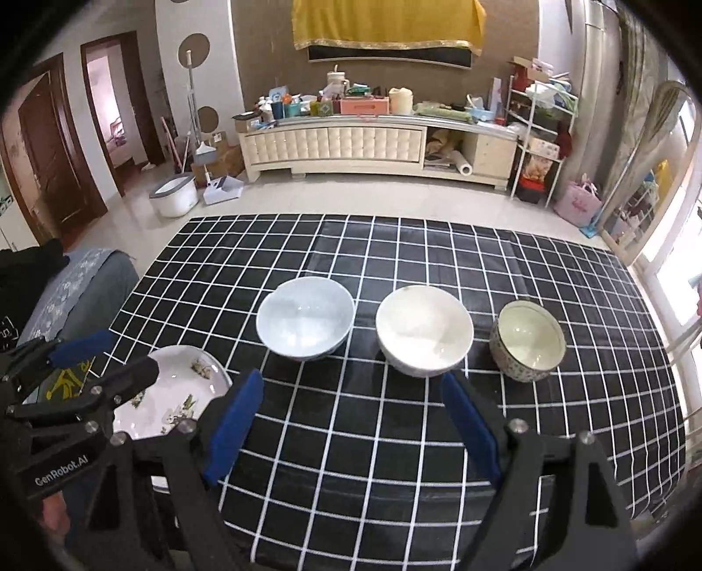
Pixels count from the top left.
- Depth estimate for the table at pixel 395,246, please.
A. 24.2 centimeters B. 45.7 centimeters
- B.
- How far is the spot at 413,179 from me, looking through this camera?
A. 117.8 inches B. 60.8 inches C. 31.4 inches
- B.
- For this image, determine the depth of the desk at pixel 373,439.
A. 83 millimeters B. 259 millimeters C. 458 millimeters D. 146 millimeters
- B.
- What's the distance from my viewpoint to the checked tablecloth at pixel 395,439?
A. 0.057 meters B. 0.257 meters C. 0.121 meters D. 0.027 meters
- B.
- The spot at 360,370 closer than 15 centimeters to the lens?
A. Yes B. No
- B.
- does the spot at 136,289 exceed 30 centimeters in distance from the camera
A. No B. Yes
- B.
